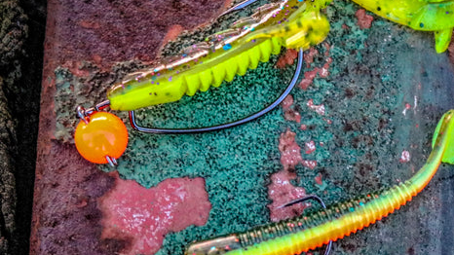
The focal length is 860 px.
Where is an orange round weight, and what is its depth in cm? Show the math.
Location: (101, 137)
Opposite edges: (77, 147), (125, 127)
Apparent size = sqrt((125 - 77)^2 + (147 - 127)^2) = 52 px
Actual size ≈ 1.1 cm
Depth = focal length * actual size / apparent size = 860 * 1.1 / 52 = 18.2 cm
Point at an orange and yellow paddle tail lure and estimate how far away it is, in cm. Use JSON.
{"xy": [314, 221], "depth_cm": 18.9}
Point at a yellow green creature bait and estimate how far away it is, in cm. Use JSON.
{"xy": [283, 32], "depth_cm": 19.3}
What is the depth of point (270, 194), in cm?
19.9
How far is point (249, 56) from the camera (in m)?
0.193
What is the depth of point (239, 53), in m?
0.191
